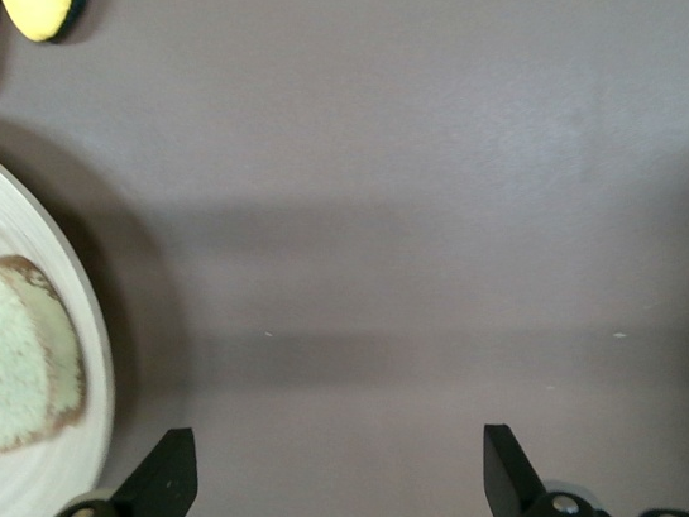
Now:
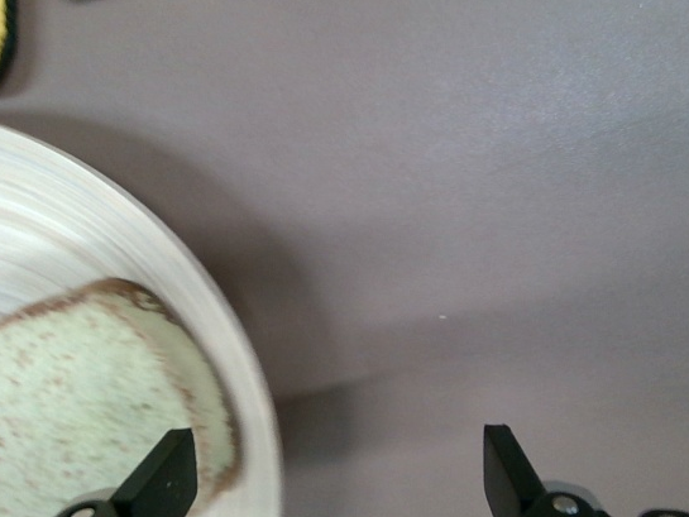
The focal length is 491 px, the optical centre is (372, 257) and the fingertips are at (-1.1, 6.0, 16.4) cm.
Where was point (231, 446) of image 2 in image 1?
[78, 395]
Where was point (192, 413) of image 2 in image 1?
[48, 365]
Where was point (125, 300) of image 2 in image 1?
[21, 275]
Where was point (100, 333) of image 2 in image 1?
out of view
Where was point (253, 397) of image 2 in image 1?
[99, 362]
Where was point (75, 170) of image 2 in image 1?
out of view
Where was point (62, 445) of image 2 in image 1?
out of view
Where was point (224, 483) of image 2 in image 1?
[68, 420]
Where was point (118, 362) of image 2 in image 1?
[5, 318]
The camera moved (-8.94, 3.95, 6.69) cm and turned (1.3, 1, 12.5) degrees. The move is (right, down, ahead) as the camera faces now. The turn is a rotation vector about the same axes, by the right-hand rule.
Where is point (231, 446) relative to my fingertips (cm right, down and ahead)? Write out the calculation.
Same point in image 1: (78, 395)
Lens distortion: small
Without the rotation = (78, 395) rotated by (-1.3, -1, -12.5) degrees = (103, 471)
Shift in x = 103 - 231 = -128 px
Pixels from centre = 103 - 372 = -269 px
Depth = (focal length * move right - pixels from centre * move ahead) / shift = (491 * (-8.94) - (-269) * 6.69) / (-128) = (-4389.54 - (-1799.61)) / (-128) = -2589.93 / (-128) = 20.2 cm
Right of the camera = (x - centre x) * depth / focal length = (231 - 372) * 20.2 / 491 = -5.8 cm
Down from the camera = (y - centre y) * depth / focal length = (446 - 257) * 20.2 / 491 = 7.8 cm
From the fingertips = (right, down, depth) - fingertips = (-5.8, 7.8, 20.2) - (-1.1, 6.0, 16.4) = (-4.7, 1.8, 3.8) cm
Between the fingers? no
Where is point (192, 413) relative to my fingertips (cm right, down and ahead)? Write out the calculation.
Same point in image 1: (48, 365)
Lens distortion: small
Without the rotation = (48, 365) rotated by (-1.3, -1, -12.5) degrees = (66, 448)
Shift in x = 66 - 192 = -126 px
Pixels from centre = 66 - 372 = -306 px
Depth = (focal length * move right - pixels from centre * move ahead) / shift = (491 * (-8.94) - (-306) * 6.69) / (-126) = (-4389.54 - (-2047.14)) / (-126) = -2342.4 / (-126) = 18.6 cm
Right of the camera = (x - centre x) * depth / focal length = (192 - 372) * 18.6 / 491 = -6.8 cm
Down from the camera = (y - centre y) * depth / focal length = (413 - 257) * 18.6 / 491 = 5.9 cm
From the fingertips = (right, down, depth) - fingertips = (-6.8, 5.9, 18.6) - (-1.1, 6.0, 16.4) = (-5.7, -0.1, 2.2) cm
Between the fingers? no
